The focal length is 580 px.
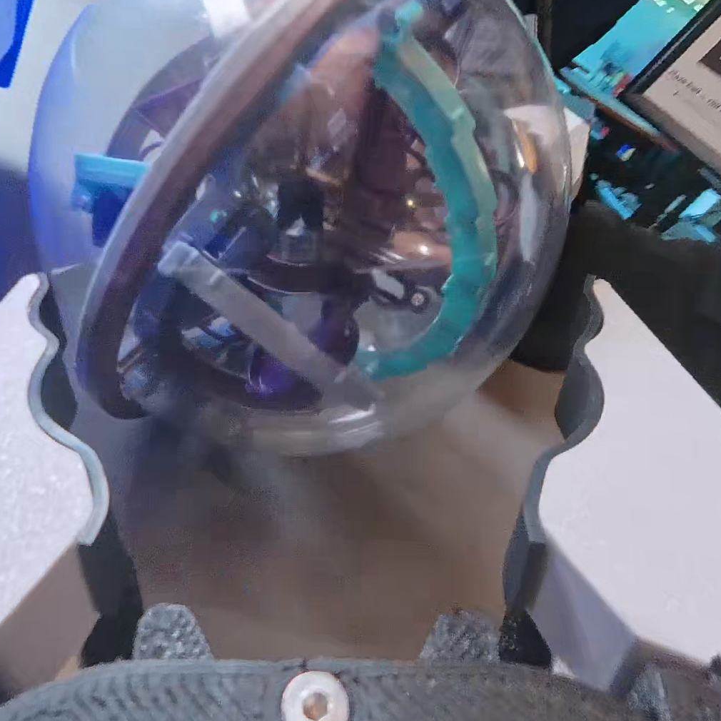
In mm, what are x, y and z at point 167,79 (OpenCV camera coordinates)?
(-39, -58, 109)

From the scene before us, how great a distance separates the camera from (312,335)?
0.409ft

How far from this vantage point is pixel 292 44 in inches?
3.63

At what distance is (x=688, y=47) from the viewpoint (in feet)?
2.550

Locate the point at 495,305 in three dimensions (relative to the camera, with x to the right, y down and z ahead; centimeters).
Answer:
(3.2, -1.4, 14.0)

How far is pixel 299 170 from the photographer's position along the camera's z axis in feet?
0.367

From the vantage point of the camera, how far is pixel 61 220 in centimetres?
12.1

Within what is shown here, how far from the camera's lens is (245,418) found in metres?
0.135

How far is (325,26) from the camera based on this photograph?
0.096m

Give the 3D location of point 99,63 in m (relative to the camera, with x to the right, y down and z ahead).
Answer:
(-0.056, -0.064, 0.114)

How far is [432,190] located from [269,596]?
0.131 metres

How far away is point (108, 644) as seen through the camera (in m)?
0.147

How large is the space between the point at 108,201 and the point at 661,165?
4016mm

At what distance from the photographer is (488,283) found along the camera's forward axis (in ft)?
0.437
